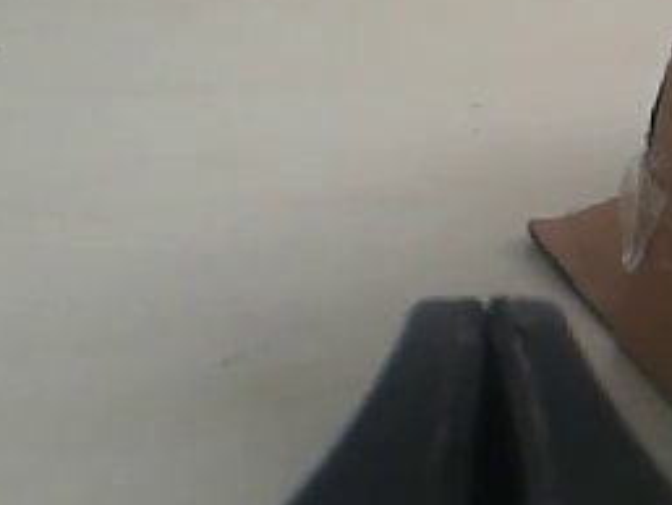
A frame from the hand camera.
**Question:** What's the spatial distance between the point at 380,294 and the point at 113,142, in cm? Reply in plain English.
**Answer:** The point at 380,294 and the point at 113,142 sit about 12.3 centimetres from each other.

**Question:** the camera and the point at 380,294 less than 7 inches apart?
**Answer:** no

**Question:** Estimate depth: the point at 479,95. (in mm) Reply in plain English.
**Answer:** The distance between the lens and the point at 479,95 is 486 millimetres.

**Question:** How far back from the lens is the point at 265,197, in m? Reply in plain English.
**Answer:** From the lens, the point at 265,197 is about 0.439 metres away.

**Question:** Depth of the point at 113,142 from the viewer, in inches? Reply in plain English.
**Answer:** From the viewpoint of this photo, the point at 113,142 is 18.3 inches away.

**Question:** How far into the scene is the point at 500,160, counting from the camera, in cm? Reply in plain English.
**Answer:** Relative to the camera, the point at 500,160 sits at a depth of 45.3 centimetres.

